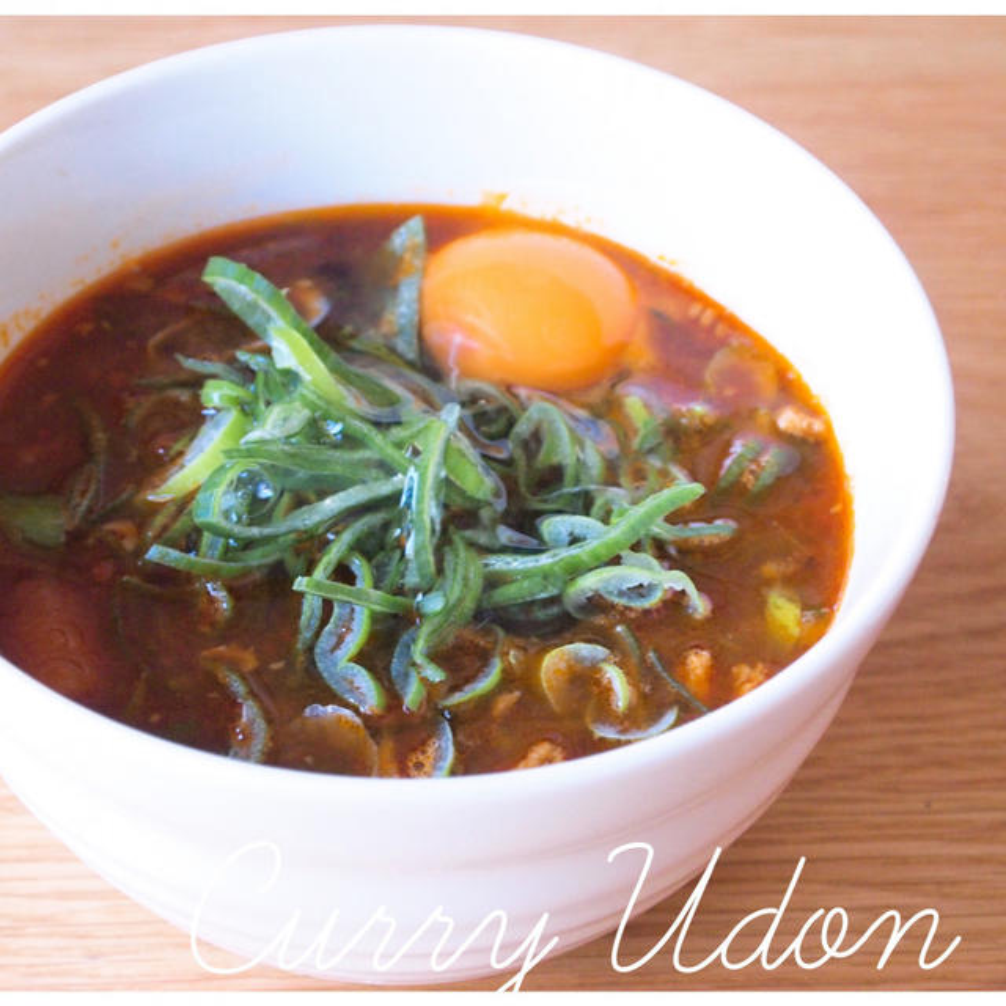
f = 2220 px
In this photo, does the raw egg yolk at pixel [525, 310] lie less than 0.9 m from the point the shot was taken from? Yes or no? yes
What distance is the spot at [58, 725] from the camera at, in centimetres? About 28.5 cm from the camera.
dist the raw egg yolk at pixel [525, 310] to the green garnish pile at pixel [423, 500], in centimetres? Somewhere around 6.5 cm.
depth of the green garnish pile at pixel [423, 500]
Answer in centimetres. About 34.5 cm.
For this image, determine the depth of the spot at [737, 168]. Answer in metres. It's 0.381 m away.
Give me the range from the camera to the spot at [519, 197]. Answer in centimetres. Approximately 41.1 cm.
